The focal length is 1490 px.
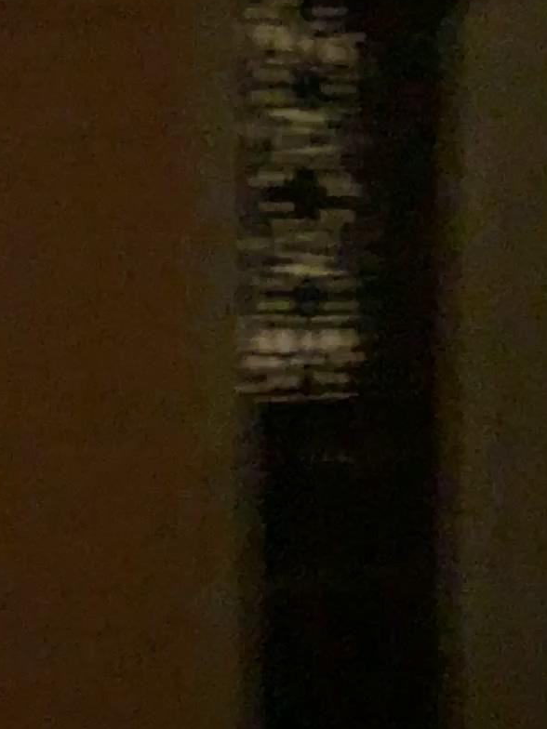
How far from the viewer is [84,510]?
5.56 ft

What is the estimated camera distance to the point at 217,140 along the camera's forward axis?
1910mm

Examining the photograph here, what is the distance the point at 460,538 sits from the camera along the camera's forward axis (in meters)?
2.92

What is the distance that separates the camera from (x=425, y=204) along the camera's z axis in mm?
2806

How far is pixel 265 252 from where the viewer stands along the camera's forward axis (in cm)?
204

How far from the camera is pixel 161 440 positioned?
1.81 m

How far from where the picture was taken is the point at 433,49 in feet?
9.21

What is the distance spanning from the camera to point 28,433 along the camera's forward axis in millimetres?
1614

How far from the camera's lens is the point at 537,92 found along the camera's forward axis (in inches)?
115
